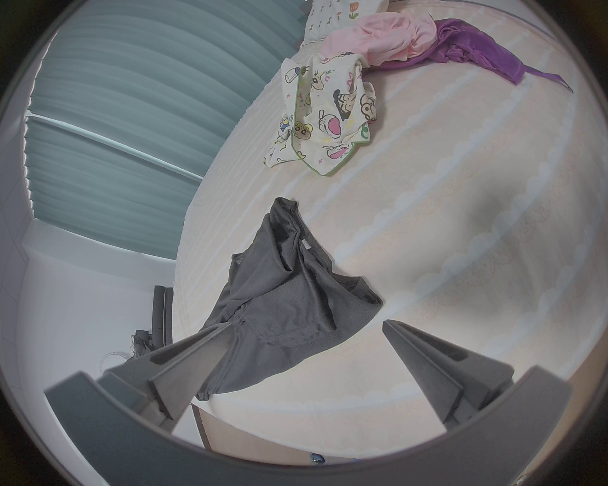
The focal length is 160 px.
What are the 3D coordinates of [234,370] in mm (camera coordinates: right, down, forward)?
(-135, 247, 255)

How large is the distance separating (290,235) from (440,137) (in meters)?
0.223

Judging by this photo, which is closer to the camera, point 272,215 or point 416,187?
point 416,187

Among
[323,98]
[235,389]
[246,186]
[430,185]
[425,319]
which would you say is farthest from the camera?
[246,186]

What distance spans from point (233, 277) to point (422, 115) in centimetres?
39.3

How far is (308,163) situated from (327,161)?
0.029m

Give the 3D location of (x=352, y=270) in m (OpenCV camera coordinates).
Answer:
(0.052, 0.029, 0.171)

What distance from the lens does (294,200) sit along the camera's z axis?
0.263m

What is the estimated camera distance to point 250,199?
38.2cm

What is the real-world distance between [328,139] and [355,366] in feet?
0.979

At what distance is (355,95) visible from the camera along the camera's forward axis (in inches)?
5.96

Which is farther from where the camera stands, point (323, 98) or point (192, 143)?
point (192, 143)

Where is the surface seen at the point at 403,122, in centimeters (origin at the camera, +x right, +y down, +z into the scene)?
(12.8, -15.6, 16.1)

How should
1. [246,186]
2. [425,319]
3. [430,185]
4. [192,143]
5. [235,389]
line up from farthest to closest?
1. [192,143]
2. [246,186]
3. [235,389]
4. [430,185]
5. [425,319]

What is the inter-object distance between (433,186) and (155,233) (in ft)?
8.429

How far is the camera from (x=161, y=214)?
154.2 centimetres

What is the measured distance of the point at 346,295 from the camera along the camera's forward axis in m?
0.152

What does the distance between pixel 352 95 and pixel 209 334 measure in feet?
0.855

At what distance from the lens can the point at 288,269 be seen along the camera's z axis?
0.205 meters

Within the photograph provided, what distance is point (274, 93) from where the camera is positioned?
1.880 ft

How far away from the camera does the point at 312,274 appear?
0.625ft

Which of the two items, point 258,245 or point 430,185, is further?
point 258,245

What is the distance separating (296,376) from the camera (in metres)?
0.178
